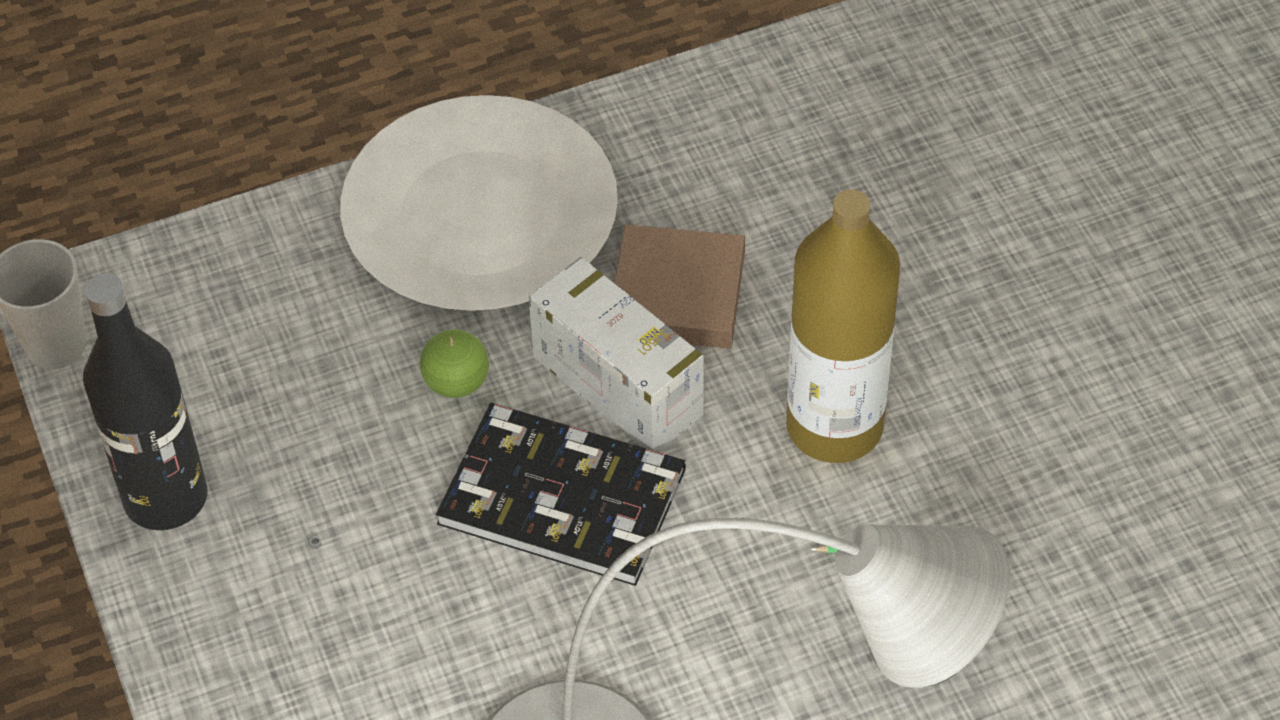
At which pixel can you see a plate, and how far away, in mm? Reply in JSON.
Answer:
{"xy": [477, 201], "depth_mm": 2527}

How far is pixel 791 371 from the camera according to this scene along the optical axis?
229.1 cm

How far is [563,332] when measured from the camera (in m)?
2.337

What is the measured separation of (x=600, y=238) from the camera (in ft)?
8.121

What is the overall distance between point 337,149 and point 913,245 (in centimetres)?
114.3

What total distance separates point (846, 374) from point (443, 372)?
1.214ft

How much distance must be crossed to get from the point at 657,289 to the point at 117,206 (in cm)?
116.7

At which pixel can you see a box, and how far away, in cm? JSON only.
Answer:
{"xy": [684, 279], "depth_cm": 243.7}

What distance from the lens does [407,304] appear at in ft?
8.072

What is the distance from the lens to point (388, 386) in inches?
94.70

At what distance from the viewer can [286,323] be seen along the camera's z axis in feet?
8.036

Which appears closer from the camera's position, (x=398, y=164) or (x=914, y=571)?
(x=914, y=571)

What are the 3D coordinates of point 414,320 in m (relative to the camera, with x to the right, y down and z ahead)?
(-0.210, -0.037, 2.449)

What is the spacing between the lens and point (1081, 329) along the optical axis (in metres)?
2.431

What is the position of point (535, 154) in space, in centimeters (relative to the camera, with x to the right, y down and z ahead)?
(-10.1, -20.0, 255.6)

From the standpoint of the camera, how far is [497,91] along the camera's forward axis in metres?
3.471

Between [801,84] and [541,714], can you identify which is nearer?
[541,714]

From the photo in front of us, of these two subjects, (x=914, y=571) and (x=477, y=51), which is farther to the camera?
(x=477, y=51)

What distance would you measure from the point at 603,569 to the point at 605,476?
91mm
